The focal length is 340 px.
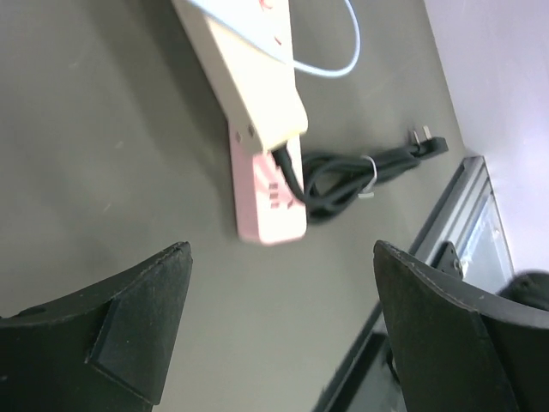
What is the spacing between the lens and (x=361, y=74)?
0.342 meters

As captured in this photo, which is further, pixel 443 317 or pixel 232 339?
pixel 232 339

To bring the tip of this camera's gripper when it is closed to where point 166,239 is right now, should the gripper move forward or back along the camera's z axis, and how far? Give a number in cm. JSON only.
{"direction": "forward", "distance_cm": 5.0}

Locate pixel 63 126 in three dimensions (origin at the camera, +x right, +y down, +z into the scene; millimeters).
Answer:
(-107, -40, 165)

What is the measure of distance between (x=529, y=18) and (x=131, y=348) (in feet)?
1.888

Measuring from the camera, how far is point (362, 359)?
33.2cm

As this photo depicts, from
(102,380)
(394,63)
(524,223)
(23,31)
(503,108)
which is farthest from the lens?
(524,223)

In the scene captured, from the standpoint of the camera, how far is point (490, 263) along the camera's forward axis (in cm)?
57.8

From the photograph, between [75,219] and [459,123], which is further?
[459,123]

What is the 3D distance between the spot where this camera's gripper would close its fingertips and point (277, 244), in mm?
108

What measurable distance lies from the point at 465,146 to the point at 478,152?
0.023 meters

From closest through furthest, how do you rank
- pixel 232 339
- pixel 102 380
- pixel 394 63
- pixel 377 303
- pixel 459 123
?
pixel 102 380, pixel 232 339, pixel 377 303, pixel 394 63, pixel 459 123

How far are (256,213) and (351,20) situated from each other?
241 mm

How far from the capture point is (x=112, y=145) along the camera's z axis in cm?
18.0

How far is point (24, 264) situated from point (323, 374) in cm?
23.7

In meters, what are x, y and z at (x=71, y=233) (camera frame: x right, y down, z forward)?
(-0.104, 0.013, 0.166)

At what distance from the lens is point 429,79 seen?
0.450 meters

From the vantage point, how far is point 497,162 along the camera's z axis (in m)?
0.566

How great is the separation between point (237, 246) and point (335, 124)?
15.3 cm

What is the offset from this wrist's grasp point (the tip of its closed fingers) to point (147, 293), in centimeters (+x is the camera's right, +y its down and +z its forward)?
(-4.2, 0.8, -4.5)

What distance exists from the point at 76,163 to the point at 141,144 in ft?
0.117

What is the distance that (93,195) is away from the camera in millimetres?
173

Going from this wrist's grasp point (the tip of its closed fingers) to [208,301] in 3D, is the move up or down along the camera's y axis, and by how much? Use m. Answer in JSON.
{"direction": "down", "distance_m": 0.042}

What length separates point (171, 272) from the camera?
0.408 feet

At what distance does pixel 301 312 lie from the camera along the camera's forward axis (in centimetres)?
27.2

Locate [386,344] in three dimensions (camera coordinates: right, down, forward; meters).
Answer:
(0.112, 0.144, 0.348)
